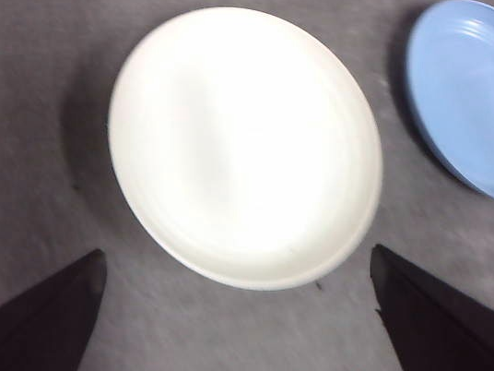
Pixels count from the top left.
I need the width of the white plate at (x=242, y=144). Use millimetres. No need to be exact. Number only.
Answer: 207
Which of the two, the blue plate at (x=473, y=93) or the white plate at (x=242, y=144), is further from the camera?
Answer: blue plate
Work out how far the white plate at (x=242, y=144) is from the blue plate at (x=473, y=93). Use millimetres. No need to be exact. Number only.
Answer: 247
